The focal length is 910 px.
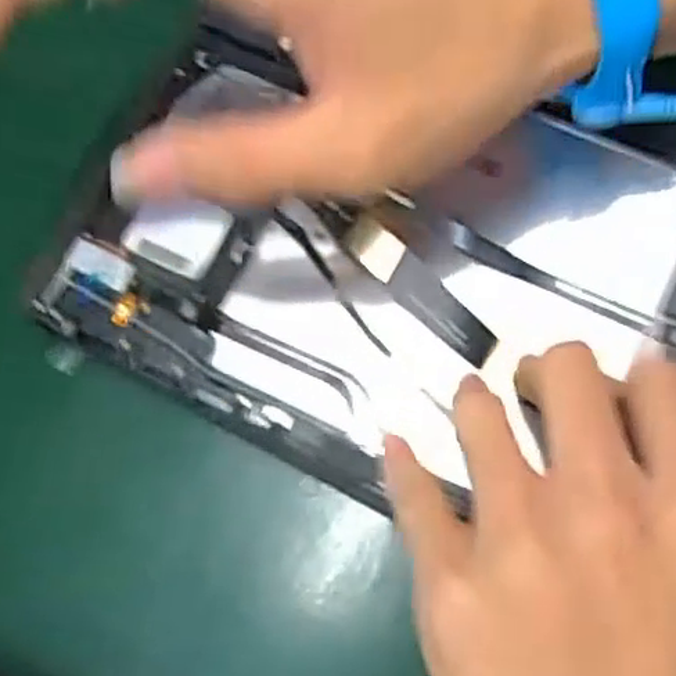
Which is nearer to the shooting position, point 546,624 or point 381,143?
point 546,624

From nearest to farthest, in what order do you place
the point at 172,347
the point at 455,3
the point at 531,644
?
1. the point at 531,644
2. the point at 455,3
3. the point at 172,347

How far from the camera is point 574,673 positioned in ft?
0.69

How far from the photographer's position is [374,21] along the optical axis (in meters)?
0.24

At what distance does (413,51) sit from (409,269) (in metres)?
0.08

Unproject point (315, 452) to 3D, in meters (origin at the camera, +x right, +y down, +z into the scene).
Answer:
(-0.007, 0.038, 0.305)

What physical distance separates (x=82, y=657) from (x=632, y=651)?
0.61 m

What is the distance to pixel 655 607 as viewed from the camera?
0.21m

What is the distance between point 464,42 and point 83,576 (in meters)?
0.64

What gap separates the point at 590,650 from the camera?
0.21 metres

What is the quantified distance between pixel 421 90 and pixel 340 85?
0.02m

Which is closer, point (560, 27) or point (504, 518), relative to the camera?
point (504, 518)

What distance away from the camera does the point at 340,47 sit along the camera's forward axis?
238mm

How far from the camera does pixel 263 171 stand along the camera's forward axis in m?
0.25

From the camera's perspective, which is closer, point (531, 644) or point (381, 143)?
point (531, 644)

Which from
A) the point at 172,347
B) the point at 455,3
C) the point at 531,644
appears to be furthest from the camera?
the point at 172,347

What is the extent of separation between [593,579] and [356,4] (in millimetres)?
156

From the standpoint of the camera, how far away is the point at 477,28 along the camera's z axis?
242 mm

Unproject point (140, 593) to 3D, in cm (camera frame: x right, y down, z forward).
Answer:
(-16.7, 21.7, 78.3)

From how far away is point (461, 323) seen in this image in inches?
12.06

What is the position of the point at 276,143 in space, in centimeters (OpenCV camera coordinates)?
(-1.7, -5.3, 24.8)

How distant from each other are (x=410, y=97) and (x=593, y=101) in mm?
68

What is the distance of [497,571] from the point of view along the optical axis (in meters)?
0.22
